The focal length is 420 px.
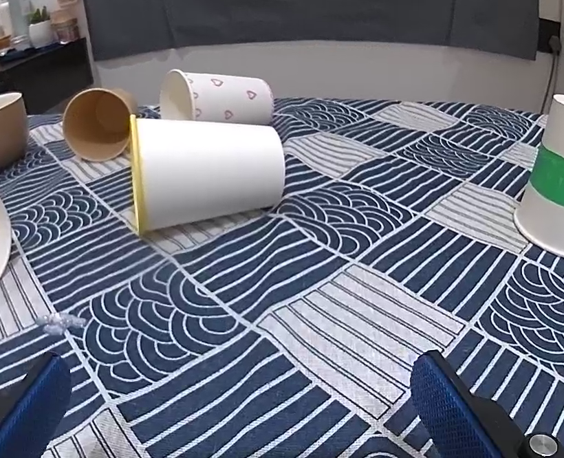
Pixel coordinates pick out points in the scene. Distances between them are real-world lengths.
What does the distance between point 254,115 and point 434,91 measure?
0.743m

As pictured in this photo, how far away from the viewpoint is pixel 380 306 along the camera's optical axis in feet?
0.666

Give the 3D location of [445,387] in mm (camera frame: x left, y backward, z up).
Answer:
(-42, -96, -39)

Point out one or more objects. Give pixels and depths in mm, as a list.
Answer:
- brown cup (96,124): 383 mm
- small crumpled scrap (62,322): 194 mm
- heart-print white cup (220,98): 350 mm
- yellow-rimmed white cup (206,176): 237 mm

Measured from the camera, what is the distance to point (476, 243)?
0.245 m

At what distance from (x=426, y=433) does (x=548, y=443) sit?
82 millimetres

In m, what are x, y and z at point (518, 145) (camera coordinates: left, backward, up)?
(-0.251, -0.391, 0.088)

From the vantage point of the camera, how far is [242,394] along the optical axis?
16.1 cm

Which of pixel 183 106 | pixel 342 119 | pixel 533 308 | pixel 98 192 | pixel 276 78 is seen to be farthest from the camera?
pixel 276 78

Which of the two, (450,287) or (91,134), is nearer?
(450,287)

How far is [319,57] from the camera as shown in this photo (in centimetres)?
94.6

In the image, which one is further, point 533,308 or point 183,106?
point 183,106

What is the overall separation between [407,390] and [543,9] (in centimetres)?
108.9

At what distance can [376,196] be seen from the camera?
292mm

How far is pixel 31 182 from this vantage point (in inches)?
13.35

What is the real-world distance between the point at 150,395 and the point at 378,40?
0.951 meters

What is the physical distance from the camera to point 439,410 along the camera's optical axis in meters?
0.097

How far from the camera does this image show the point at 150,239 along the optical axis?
0.839 feet
